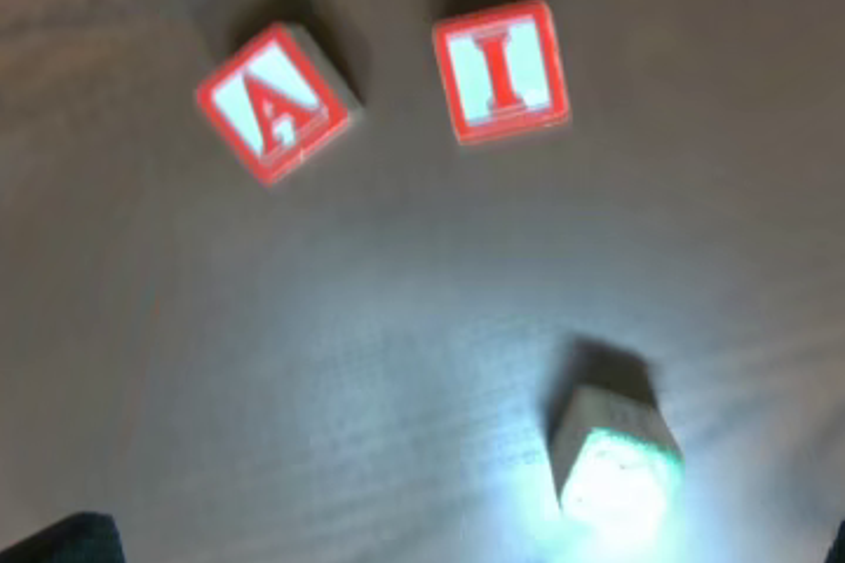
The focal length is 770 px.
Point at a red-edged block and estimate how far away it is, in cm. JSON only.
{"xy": [494, 43], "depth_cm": 18.9}
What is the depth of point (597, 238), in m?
0.236
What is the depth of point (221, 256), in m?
0.237
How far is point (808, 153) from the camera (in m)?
0.229
